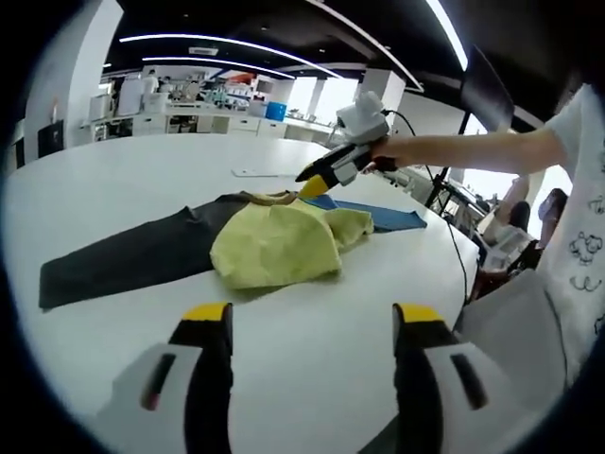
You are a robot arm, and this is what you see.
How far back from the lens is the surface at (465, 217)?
Approx. 181.4 cm.
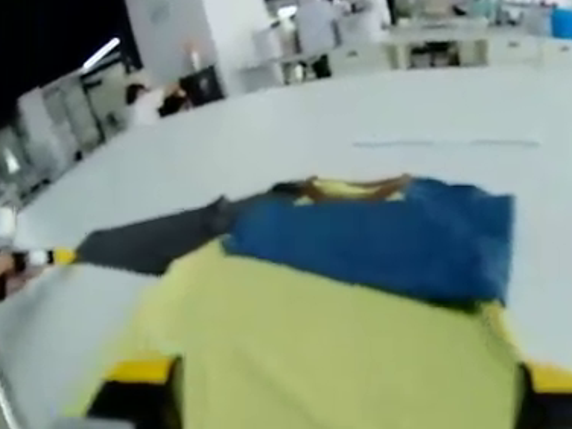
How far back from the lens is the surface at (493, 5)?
Approx. 369.7 cm.
